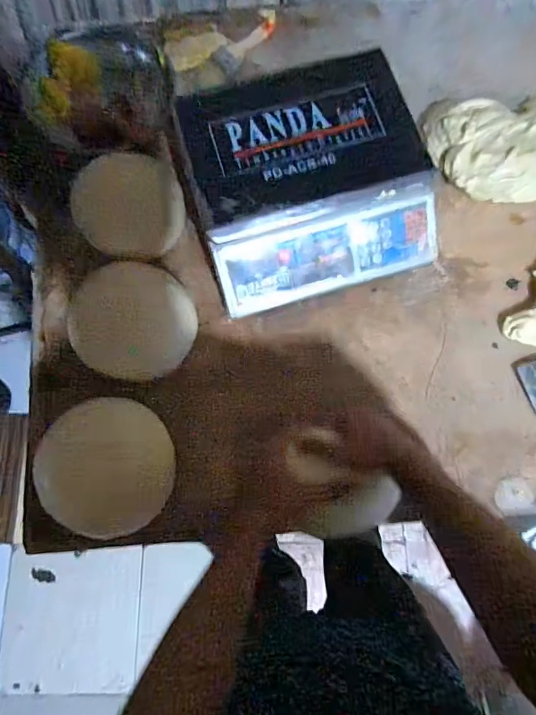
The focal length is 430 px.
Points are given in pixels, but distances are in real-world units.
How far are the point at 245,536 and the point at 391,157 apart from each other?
0.520m

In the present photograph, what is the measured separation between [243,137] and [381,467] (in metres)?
0.478

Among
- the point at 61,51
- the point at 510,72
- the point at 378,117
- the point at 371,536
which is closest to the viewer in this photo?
the point at 371,536

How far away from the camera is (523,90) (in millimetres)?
805

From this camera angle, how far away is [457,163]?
678 millimetres

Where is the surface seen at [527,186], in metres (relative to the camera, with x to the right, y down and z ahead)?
(0.404, -0.267, 0.677)

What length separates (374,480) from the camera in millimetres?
490

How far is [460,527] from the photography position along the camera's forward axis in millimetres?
434

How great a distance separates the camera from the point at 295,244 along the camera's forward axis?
1.978 feet

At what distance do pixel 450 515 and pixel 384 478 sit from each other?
0.076 m

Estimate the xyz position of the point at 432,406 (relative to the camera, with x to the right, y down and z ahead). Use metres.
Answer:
(0.236, 0.070, 0.622)

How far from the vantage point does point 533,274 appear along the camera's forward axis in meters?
0.658

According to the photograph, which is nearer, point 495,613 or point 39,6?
point 495,613

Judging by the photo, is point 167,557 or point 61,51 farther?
point 167,557

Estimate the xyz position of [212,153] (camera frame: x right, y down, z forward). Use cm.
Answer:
(-7.6, -28.1, 59.9)

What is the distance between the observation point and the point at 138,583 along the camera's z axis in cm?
131.7

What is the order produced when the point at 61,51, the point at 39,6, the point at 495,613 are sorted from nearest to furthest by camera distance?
the point at 495,613 → the point at 61,51 → the point at 39,6

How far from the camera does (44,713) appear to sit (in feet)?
4.137

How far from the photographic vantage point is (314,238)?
1.980ft

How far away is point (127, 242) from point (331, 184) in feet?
1.006

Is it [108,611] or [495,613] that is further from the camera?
[108,611]

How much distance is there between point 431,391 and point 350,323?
15.2cm

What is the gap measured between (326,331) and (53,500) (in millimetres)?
436
